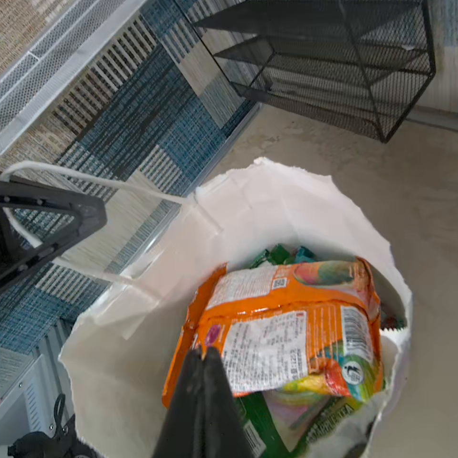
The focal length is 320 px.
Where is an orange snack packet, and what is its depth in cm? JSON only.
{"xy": [290, 321], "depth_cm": 22.4}
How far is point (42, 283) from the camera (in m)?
0.69
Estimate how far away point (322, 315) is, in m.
0.22
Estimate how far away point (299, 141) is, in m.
0.64
